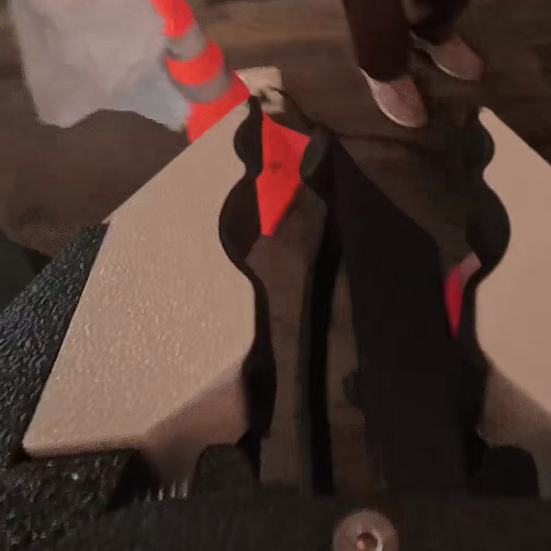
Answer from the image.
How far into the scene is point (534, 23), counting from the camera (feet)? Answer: Roughly 4.8 feet from the viewpoint.
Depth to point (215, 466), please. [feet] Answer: Point (215, 466) sits about 0.2 feet away.
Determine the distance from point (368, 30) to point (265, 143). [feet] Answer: It's about 1.2 feet.
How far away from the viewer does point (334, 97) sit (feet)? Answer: Its depth is about 5.0 feet.
